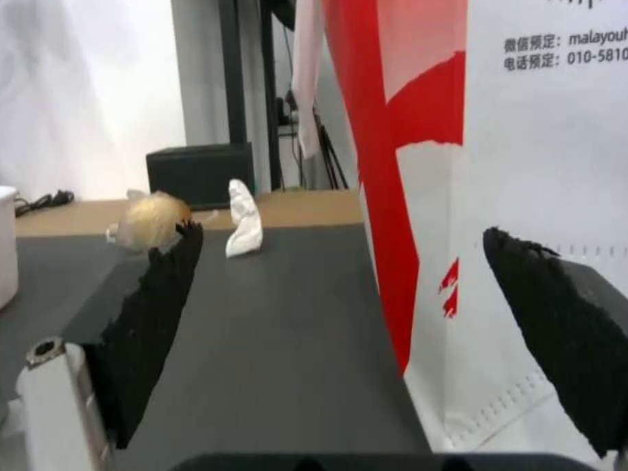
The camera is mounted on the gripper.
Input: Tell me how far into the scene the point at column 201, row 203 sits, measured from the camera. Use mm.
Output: Its depth is about 681 millimetres.
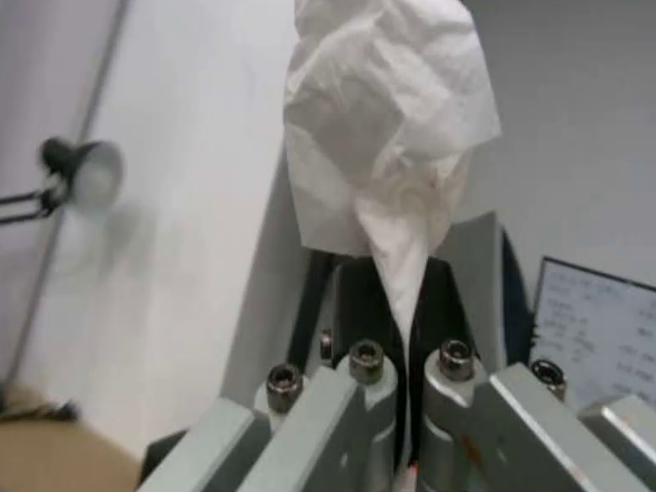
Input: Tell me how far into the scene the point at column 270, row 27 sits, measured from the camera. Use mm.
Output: Its depth is about 918 millimetres.
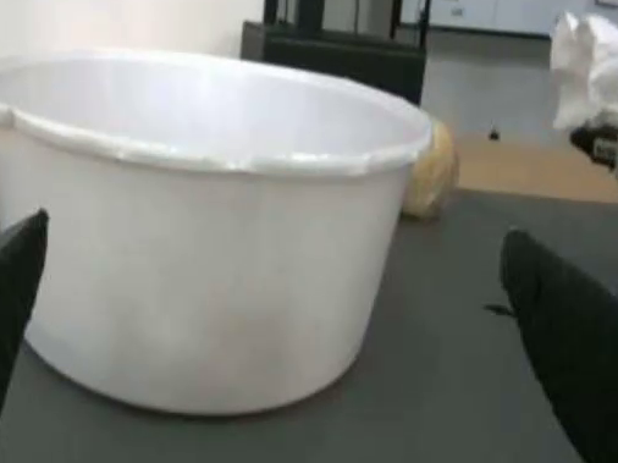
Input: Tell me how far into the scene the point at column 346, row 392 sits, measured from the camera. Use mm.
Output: Its depth is about 274 millimetres.
